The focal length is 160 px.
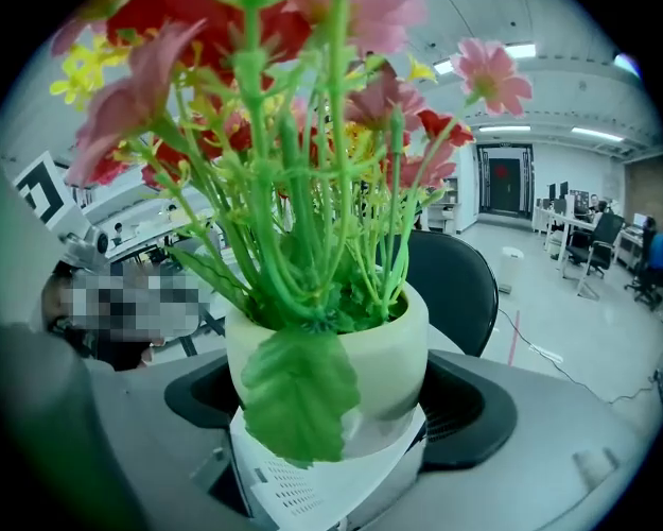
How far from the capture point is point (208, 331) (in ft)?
4.040

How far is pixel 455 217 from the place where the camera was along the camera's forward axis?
9.543 ft

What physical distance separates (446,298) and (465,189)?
415.4 cm

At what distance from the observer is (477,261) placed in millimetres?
229

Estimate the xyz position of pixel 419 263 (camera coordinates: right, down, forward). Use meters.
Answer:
(0.190, -0.004, 0.321)

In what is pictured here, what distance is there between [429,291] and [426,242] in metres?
0.104

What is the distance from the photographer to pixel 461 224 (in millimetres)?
2977

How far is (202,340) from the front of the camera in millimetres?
1133

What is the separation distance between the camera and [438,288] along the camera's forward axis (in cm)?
28.1

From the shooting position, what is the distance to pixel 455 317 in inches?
9.65

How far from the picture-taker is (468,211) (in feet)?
10.513

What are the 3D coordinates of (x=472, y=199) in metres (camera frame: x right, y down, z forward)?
(3.777, -1.805, 3.331)
